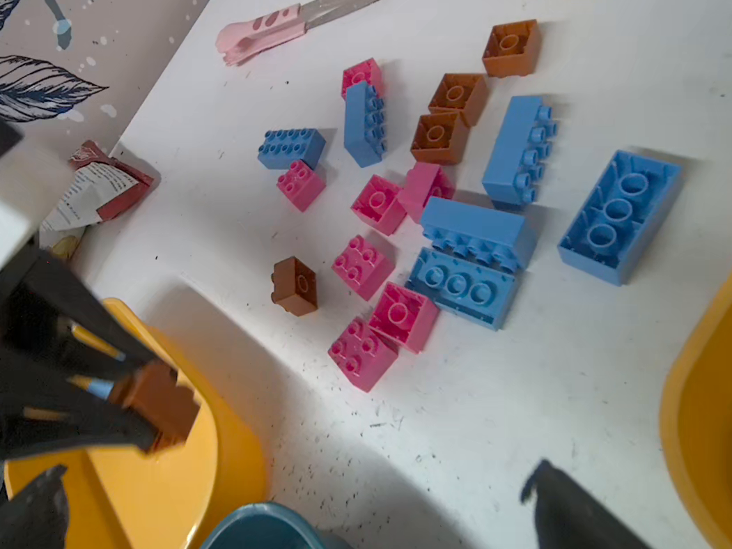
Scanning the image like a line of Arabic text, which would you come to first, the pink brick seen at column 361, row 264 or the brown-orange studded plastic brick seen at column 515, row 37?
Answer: the brown-orange studded plastic brick
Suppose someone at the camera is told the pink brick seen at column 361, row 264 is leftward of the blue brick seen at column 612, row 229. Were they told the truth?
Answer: yes
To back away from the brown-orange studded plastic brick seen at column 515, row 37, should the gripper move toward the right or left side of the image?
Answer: left
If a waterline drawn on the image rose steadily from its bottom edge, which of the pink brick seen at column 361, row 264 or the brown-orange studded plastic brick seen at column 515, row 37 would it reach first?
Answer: the pink brick
